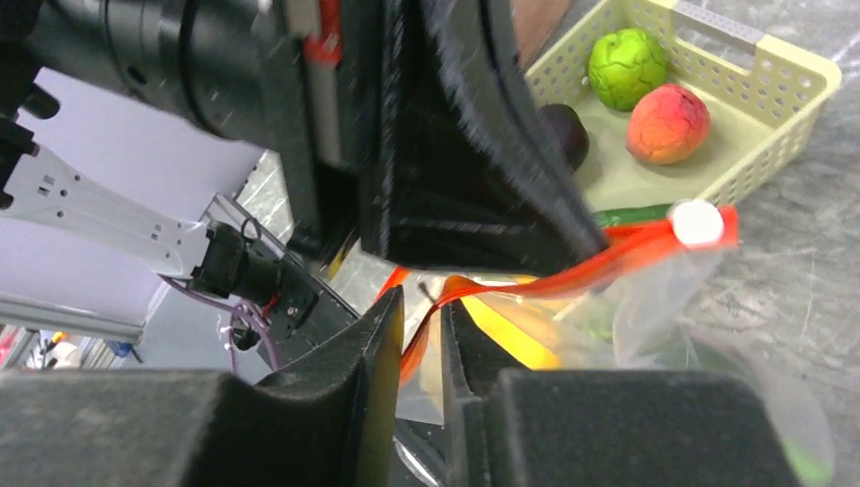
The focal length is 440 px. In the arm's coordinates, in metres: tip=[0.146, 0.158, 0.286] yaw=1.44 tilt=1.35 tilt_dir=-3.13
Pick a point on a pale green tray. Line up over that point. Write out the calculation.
Pale green tray: at (766, 96)
Where the gripper would land: (613, 386)
Offset right in the image ≈ 0.160 m
Offset up in the image ≈ 0.206 m
Image right, in the arm's axes = (cos(yaw), sin(yaw)) = (cos(1.44), sin(1.44)) = (0.130, 0.991)
Image up, in the arm's axes = (-sin(yaw), cos(yaw)) = (-0.991, 0.130)
Move = offset right × image right + offset up × image up = 0.160 × (0.130, 0.991) + 0.206 × (-0.991, 0.130) = (-0.183, 0.185) m
New position = tip + move = (0.146, 0.158) + (-0.183, 0.185) = (-0.037, 0.343) m
Distance to move = √((-0.183)² + 0.185²) = 0.260 m
Lined up already (within 0.02 m)? 0.260 ≥ 0.02, so no
